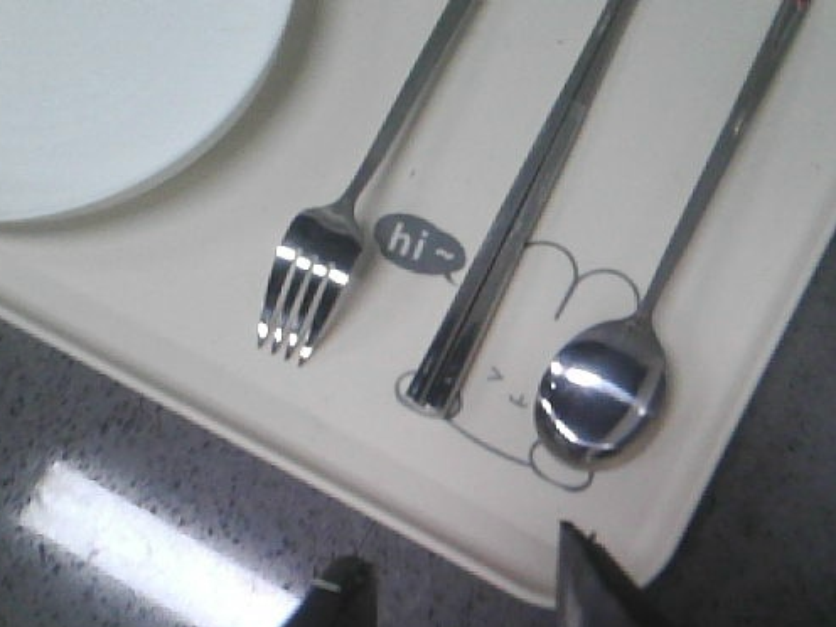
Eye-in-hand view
(1) In the picture, if the spoon seen at [600, 396] slid a little to the left, would the sideways gap between the spoon seen at [600, 396] and the fork seen at [319, 248] widen?
A. no B. yes
Solution: A
(2) When swapping the fork seen at [319, 248] and the spoon seen at [600, 396], which object travels toward the right of the frame: the spoon seen at [600, 396] or the fork seen at [319, 248]?
A. the fork B. the spoon
Solution: A
(3) Sorting by position in the frame with the highest in the image listed first, which of the spoon seen at [600, 396] or the fork seen at [319, 248] comes first?
A. the spoon B. the fork
Solution: B
(4) Swinging the camera left or right: which one points it more away from the white plate seen at [61, 105]?
A. right B. left
Solution: A
